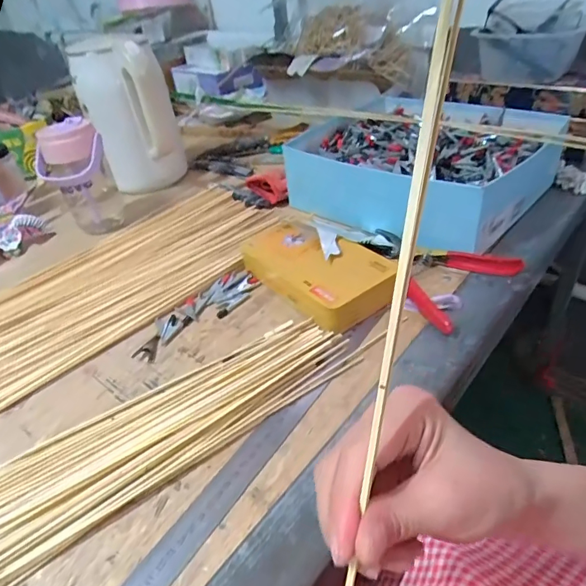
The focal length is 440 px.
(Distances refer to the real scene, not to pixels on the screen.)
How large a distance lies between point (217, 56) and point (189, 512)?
3.901 ft

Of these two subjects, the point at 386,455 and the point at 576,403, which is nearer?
the point at 386,455

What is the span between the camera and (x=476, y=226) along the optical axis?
0.524 m

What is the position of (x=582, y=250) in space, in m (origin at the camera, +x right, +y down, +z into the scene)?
(0.619, -0.090, 0.938)

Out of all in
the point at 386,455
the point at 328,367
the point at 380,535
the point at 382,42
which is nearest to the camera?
the point at 380,535

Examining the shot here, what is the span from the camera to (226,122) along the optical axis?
1.057 meters

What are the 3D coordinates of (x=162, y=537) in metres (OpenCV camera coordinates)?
(-0.096, 0.179, 0.320)

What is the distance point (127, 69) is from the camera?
0.665 metres

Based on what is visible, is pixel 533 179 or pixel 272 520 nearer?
pixel 272 520

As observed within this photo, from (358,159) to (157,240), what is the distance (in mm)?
304

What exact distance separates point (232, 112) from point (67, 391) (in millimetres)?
799

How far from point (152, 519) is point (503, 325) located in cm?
36.8

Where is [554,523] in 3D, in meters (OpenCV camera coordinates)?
(0.142, 0.125, 0.237)

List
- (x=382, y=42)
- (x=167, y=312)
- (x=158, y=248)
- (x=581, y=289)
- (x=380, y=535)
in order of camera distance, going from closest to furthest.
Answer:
1. (x=380, y=535)
2. (x=167, y=312)
3. (x=158, y=248)
4. (x=382, y=42)
5. (x=581, y=289)

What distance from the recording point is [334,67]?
0.880m

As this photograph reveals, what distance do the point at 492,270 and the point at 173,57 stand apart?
1.152m

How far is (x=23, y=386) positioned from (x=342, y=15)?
34.59 inches

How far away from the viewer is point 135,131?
2.457 feet

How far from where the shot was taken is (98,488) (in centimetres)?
34.4

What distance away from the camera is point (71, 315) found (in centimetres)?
51.6

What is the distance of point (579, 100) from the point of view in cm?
73.0

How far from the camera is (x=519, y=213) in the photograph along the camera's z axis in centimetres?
58.5

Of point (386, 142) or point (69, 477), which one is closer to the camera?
point (69, 477)
